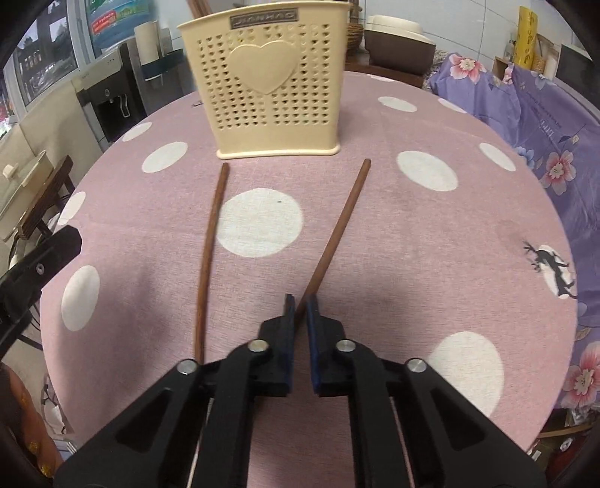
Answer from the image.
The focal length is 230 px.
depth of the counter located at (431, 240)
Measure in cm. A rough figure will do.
16
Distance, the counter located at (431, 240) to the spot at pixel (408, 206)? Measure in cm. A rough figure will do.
4
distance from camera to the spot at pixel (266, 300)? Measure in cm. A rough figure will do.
14
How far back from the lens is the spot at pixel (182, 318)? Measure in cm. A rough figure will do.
13
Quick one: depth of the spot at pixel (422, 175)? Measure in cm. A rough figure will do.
21
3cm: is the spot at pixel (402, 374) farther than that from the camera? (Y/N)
Y
